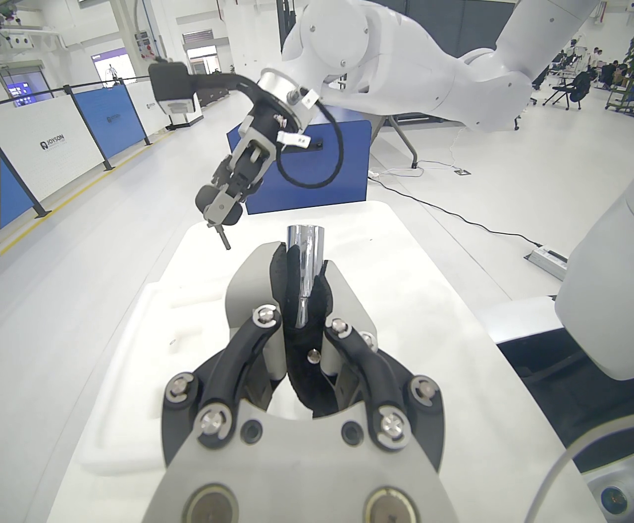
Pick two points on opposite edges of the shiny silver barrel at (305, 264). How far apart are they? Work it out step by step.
Real size ≈ 5.0 cm
Edge pixels: (305, 225), (305, 324)
Apparent size = 324 − 225 = 99 px
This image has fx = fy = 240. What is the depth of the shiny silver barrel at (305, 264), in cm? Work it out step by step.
Depth = focal length × real size / apparent size = 240 × 5.0 / 99 = 12.1 cm
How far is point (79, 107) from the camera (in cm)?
296.4
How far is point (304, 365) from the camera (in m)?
0.110
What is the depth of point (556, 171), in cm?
216.7
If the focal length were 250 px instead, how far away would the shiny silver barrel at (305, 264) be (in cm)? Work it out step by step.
Depth = focal length × real size / apparent size = 250 × 5.0 / 99 = 12.6 cm
